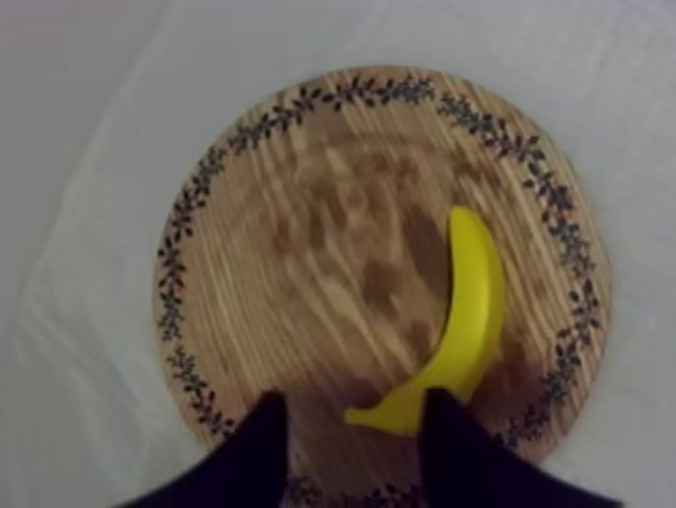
* **range the board seen at (293, 270) to the banana seen at (463, 324):** 0.128 m
* **sensor-to-banana seen at (463, 324) distance:** 0.320 m
* **lens-to-board seen at (293, 270) distance:** 0.375 m
